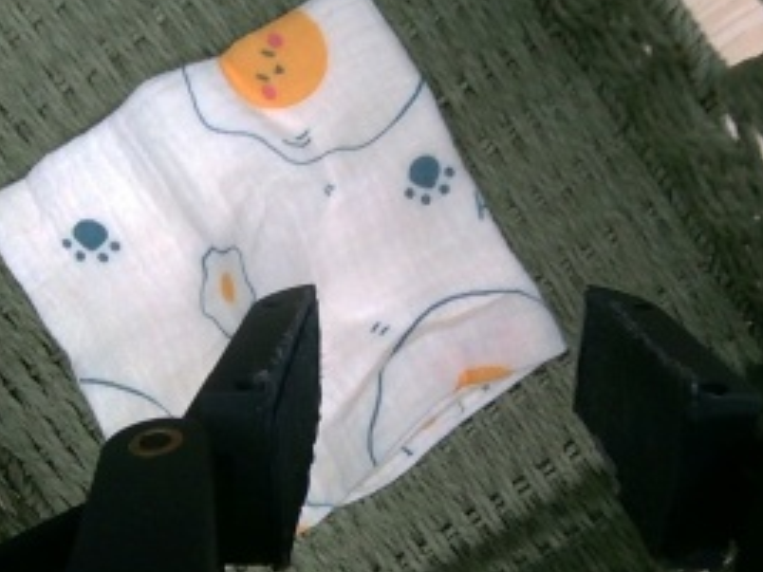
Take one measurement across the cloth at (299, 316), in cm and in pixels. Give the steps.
Actual size ≈ 14.7 cm
Edge pixels: (160, 78), (392, 476)
Size in pixels = √((392 - 160)² + (476 - 78)²) = 461 px
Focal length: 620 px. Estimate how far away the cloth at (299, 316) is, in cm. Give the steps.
Distance = focal length · actual size / size in pixels = 620 · 14.7 / 461 = 19.8 cm
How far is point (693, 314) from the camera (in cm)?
21.5
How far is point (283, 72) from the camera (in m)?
0.197
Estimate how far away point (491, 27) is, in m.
0.207
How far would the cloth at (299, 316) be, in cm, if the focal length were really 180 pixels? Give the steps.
Distance = focal length · actual size / size in pixels = 180 · 14.7 / 461 = 5.7 cm
